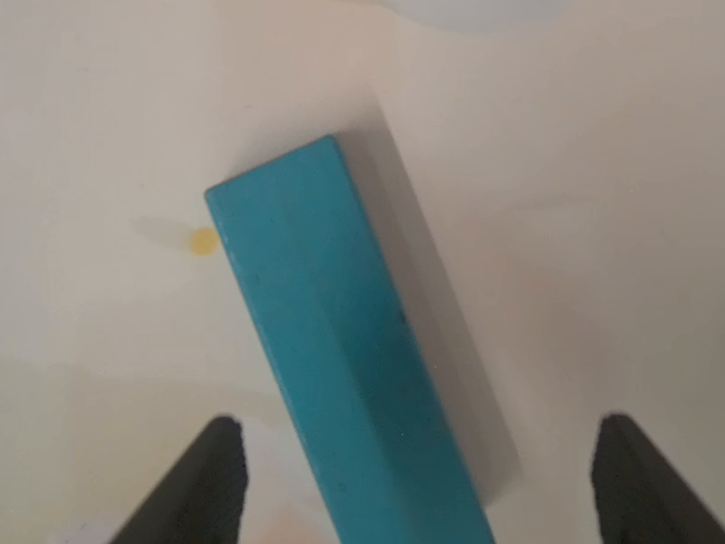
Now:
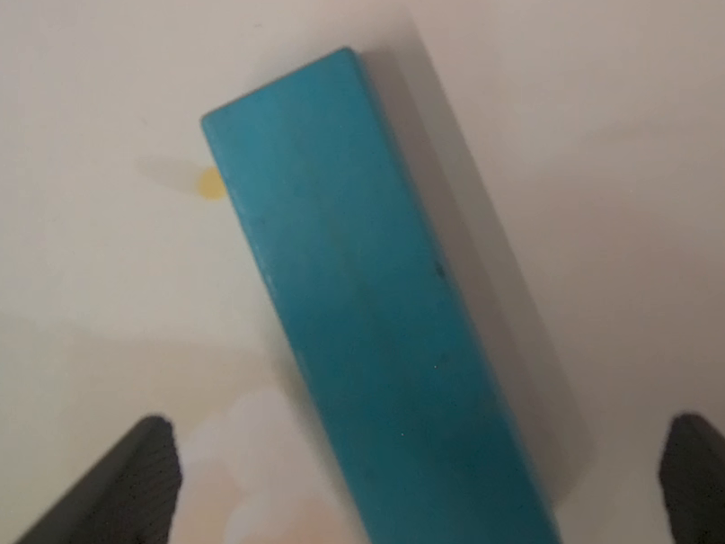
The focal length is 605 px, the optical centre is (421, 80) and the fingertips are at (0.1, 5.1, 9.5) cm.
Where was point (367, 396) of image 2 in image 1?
[340, 421]
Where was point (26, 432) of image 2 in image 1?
[22, 468]
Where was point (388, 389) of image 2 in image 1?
[358, 415]
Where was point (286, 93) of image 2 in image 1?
[279, 171]
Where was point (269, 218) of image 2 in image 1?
[262, 275]
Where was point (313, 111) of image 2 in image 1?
[301, 187]
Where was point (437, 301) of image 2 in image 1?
[400, 343]
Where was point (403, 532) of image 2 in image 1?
[368, 531]
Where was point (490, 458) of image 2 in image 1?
[440, 467]
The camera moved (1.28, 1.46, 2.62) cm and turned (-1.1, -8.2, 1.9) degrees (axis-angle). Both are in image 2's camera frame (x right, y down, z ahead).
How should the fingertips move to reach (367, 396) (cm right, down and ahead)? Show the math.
In image 1: (340, 421)
Lens distortion: small
Without the rotation = (340, 421) rotated by (1.1, 8.2, -1.9) degrees = (438, 404)
Disparity in x = 438 − 367 = 71 px
Pixels from centre = 438 − 421 = 17 px
Depth = (focal length × move right − pixels from centre × move ahead) ÷ disparity = (605 × 1.28 − 17 × 2.62) ÷ 71 = (774.4 − 44.54) ÷ 71 = 729.86 ÷ 71 = 10.3 cm
Right of the camera ≈ -0.9 cm
Down from the camera ≈ 5.0 cm
From the fingertips = (right, down, depth) − fingertips = (-0.9, 5.0, 10.3) − (0.1, 5.1, 9.5) = (-1.0, -0.1, 0.8) cm
If I closed now, would that point be between the fingertips? maybe
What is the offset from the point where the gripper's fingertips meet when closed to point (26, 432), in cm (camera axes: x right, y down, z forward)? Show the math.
In image 1: (22, 468)
Lens distortion: small
Without the rotation = (22, 468) rotated by (1.1, 8.2, -1.9) degrees = (151, 434)
Disparity in x = 151 − 26 = 125 px
Pixels from centre = 151 − 421 = -270 px
Depth = (focal length × move right − pixels from centre × move ahead) ÷ disparity = (605 × 1.28 − (-270) × 2.62) ÷ 125 = (774.4 − (-707.4)) ÷ 125 = 1481.8 ÷ 125 = 11.9 cm
Right of the camera ≈ -7.8 cm
Down from the camera ≈ 6.5 cm
From the fingertips = (right, down, depth) − fingertips = (-7.8, 6.5, 11.9) − (0.1, 5.1, 9.5) = (-7.9, 1.4, 2.4) cm
If I closed now, would that point be between the fingertips? no
